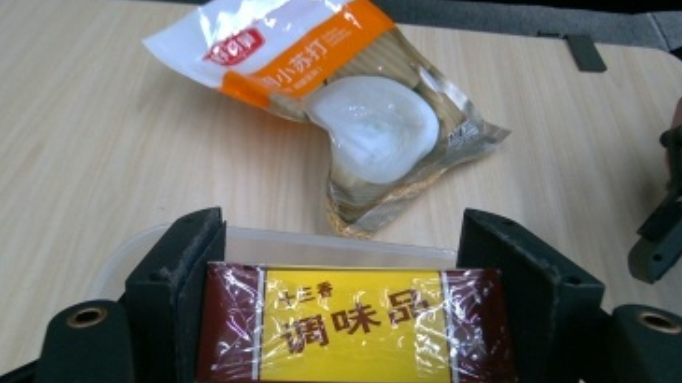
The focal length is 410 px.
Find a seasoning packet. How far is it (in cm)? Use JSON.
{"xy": [398, 327], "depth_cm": 7.6}
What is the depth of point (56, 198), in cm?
25.2
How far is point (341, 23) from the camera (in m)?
0.291
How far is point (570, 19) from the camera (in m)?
1.403
